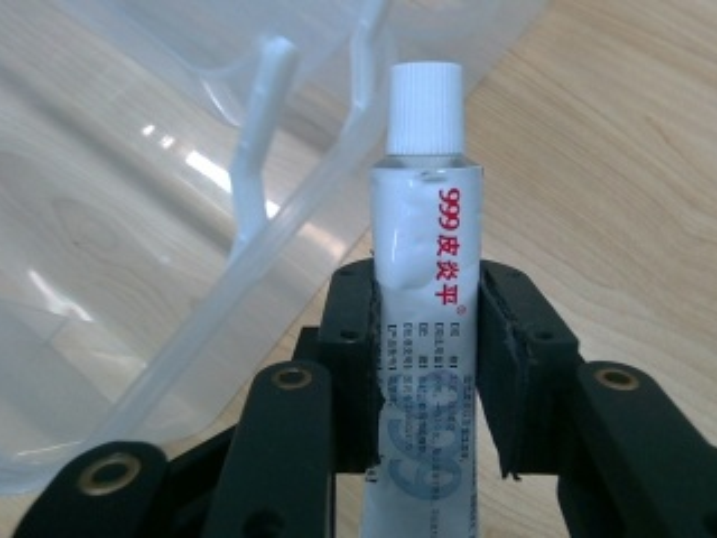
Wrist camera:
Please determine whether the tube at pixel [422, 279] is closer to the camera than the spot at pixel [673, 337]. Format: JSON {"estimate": true}
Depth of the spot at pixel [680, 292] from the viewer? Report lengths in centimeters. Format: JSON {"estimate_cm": 23}
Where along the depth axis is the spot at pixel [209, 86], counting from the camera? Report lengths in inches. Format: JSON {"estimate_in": 11}
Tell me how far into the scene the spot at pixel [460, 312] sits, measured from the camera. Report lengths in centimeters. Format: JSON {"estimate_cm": 9}
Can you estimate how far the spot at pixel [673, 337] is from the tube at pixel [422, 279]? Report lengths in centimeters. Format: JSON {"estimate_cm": 20}
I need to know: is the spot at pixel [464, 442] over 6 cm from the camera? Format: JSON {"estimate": true}
